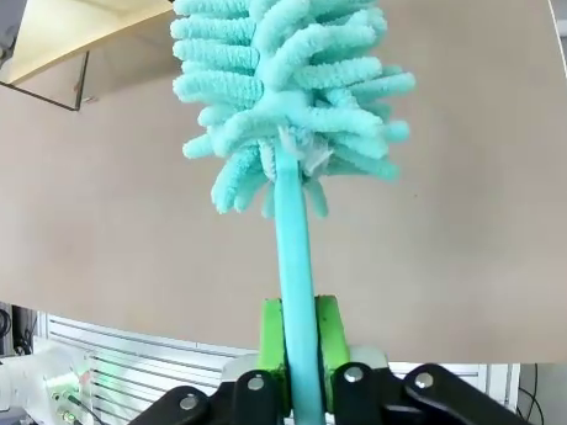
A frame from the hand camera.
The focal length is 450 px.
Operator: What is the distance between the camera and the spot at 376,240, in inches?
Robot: 20.8 in.
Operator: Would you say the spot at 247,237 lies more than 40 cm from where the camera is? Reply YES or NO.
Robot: YES.
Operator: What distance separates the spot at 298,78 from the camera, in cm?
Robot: 13.6 cm.
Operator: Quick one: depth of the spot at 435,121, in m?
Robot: 0.500 m.
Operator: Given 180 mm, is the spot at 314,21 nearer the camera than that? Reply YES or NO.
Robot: YES.
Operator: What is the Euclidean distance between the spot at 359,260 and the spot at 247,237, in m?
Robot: 0.176 m.
